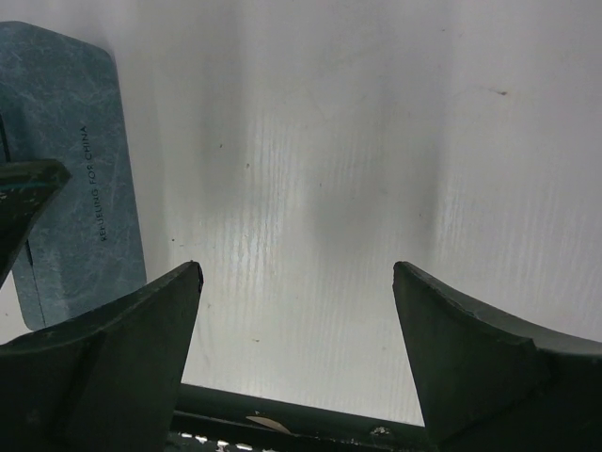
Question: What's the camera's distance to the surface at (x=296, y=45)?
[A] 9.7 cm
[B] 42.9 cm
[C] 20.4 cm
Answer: [C]

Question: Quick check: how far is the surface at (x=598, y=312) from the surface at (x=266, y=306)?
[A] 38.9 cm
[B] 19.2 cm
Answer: [B]

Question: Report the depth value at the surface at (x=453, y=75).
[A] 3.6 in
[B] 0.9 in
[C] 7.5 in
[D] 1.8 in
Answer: [C]

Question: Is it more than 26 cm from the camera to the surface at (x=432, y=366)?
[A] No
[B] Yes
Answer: [A]

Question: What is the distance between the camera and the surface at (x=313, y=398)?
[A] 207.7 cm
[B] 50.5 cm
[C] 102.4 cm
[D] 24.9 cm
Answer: [D]

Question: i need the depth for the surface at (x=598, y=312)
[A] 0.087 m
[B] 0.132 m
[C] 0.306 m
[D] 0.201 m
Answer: [D]

